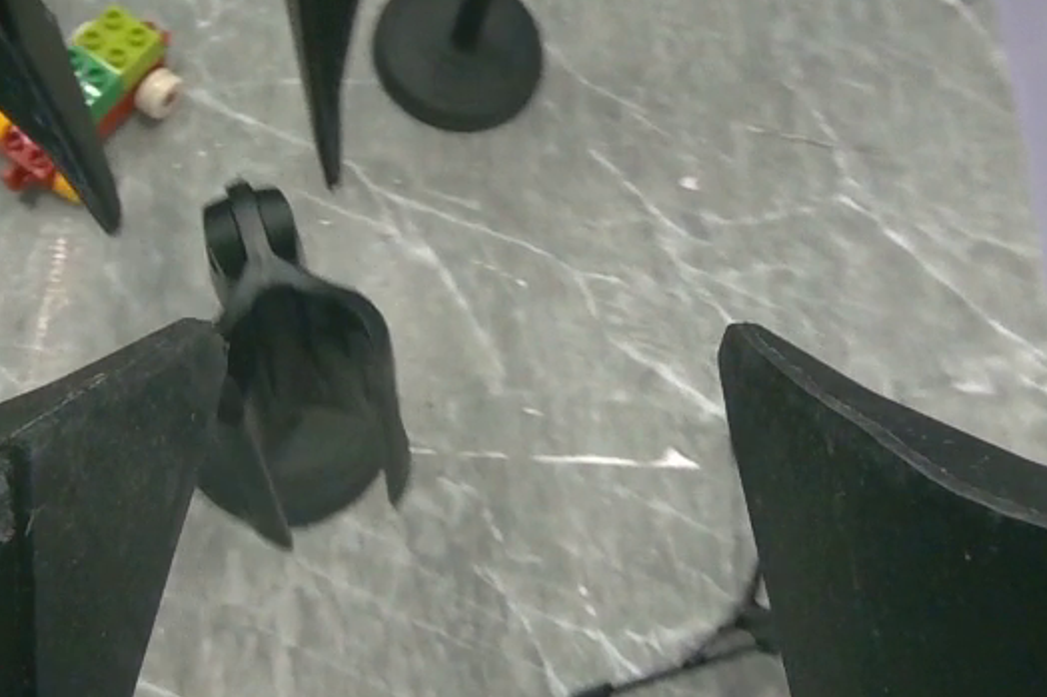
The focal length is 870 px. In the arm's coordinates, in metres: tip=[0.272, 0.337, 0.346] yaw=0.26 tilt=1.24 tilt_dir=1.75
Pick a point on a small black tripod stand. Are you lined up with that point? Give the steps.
Small black tripod stand: at (746, 636)
Spot straight below the gripper: (346, 487)
Offset right in the picture ≈ 0.223 m
Offset up in the picture ≈ -0.075 m
Picture right, in the arm's axes = (cos(yaw), sin(yaw)) = (cos(0.26), sin(0.26)) = (0.966, 0.257)
Picture up, in the arm's axes = (-sin(yaw), cos(yaw)) = (-0.257, 0.966)
Move = offset right * picture right + offset up * picture up = 0.223 * (0.966, 0.257) + (-0.075) * (-0.257, 0.966) = (0.235, -0.015) m
Target = tip + move = (0.272, 0.337) + (0.235, -0.015) = (0.507, 0.322) m
Distance to move = sqrt(0.235^2 + (-0.015)^2) = 0.235 m
Lined up (within 0.02 m)? 0.235 >= 0.02, so no
